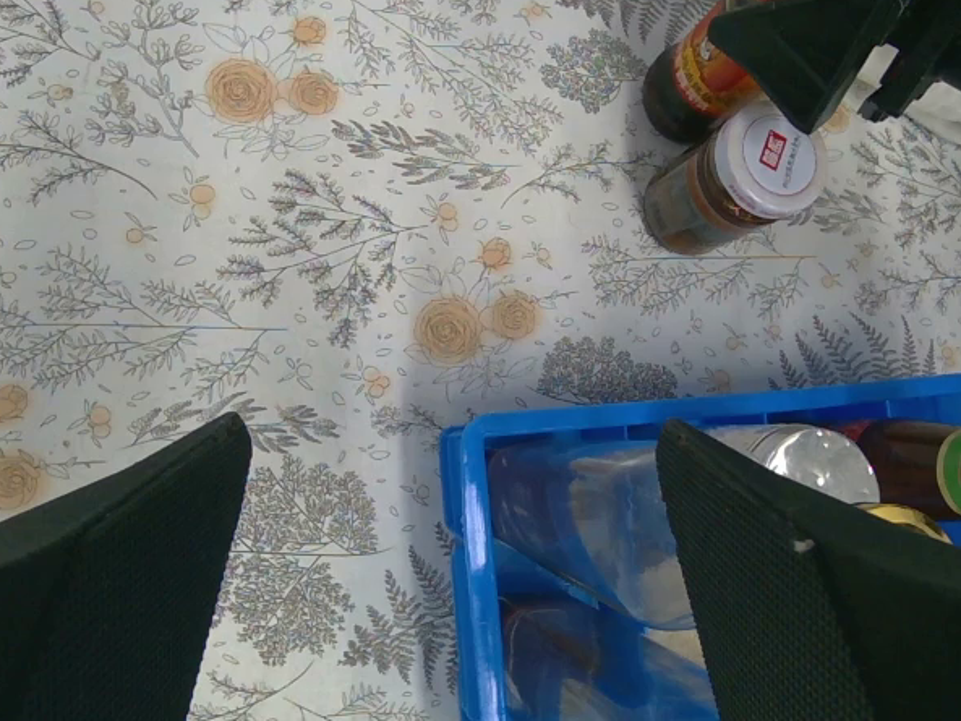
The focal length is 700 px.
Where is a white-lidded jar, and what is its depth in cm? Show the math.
Position in the image: (746, 179)
Edges: (702, 144), (766, 224)
Apparent size = sqrt((766 - 702)**2 + (224 - 144)**2) = 102 px
Physical size ~ 5.4 cm
Depth = focal length * physical size / apparent size = 700 * 5.4 / 102 = 37.1 cm
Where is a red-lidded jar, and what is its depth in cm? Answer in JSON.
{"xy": [697, 85], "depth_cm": 40.5}
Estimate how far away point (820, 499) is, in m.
0.098
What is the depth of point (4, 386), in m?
0.351
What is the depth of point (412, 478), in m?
0.391
